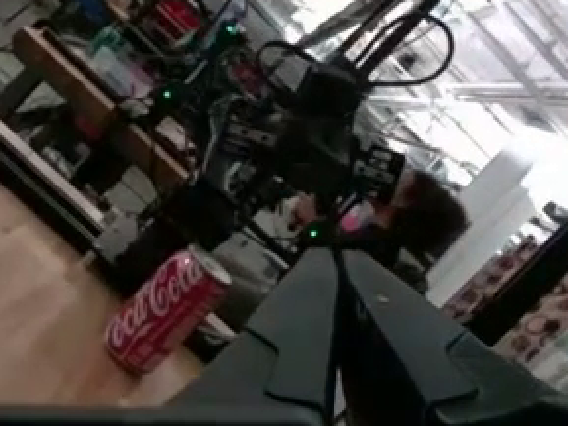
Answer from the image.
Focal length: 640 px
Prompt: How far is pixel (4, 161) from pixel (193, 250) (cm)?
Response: about 28.4 cm

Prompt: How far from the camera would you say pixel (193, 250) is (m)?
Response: about 0.607 m

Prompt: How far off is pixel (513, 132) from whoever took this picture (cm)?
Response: about 507.3 cm

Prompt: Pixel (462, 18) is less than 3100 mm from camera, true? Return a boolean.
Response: false

